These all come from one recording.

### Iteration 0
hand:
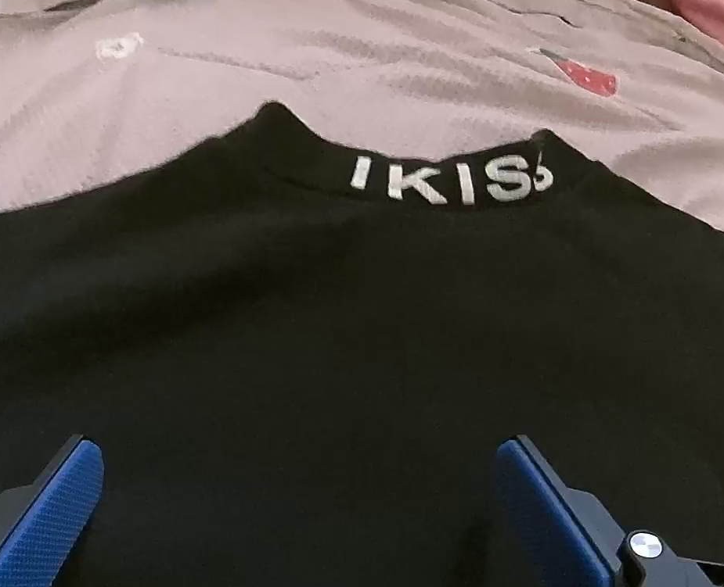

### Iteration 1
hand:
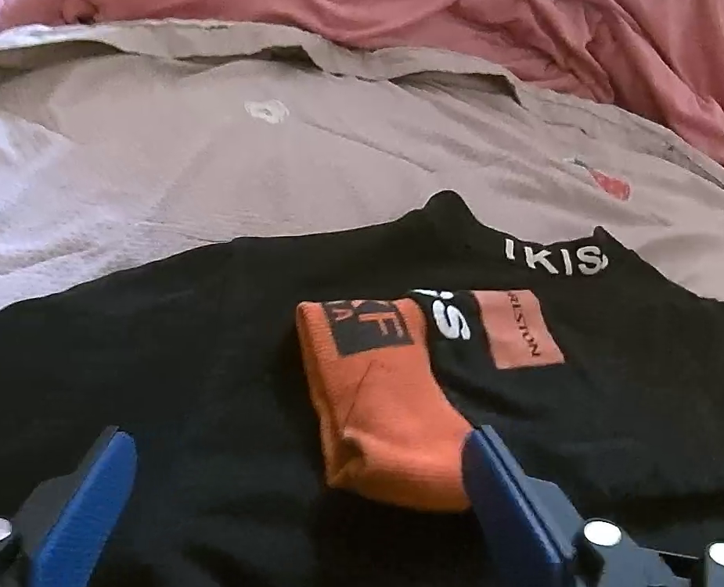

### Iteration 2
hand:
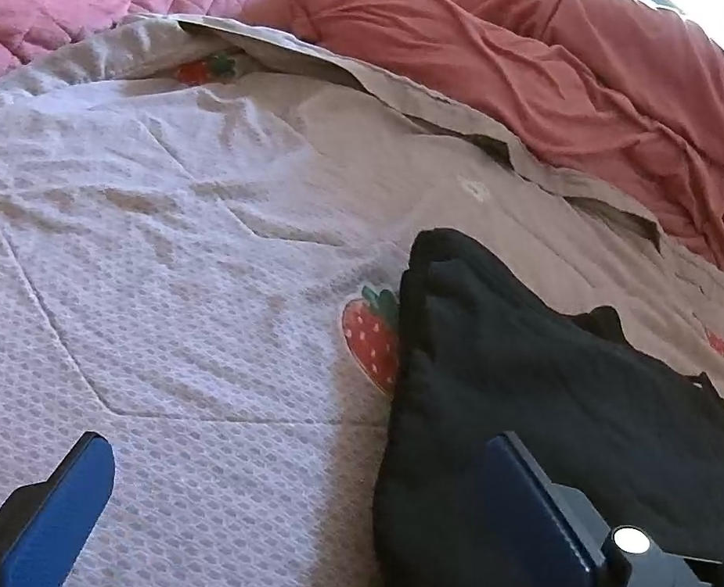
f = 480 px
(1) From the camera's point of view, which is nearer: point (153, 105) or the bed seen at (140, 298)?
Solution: bed seen at (140, 298)
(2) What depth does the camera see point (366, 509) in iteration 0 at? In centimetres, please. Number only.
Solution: 11.0
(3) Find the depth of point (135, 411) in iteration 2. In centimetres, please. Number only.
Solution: 14.6
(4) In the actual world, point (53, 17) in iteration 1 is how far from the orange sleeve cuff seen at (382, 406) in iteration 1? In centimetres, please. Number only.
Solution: 59.9
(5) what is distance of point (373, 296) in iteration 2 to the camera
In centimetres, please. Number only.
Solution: 25.1
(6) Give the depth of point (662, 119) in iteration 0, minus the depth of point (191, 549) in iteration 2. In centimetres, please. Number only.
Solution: 15.3
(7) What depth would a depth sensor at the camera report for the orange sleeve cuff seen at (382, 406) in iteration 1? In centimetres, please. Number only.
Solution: 16.1
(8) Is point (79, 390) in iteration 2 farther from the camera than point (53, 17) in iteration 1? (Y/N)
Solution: N
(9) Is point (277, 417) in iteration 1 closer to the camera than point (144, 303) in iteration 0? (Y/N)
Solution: N
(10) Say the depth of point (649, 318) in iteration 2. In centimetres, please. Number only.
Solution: 38.0
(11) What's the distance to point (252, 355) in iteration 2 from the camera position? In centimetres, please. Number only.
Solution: 19.0
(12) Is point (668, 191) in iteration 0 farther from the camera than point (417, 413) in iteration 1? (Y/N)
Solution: Y
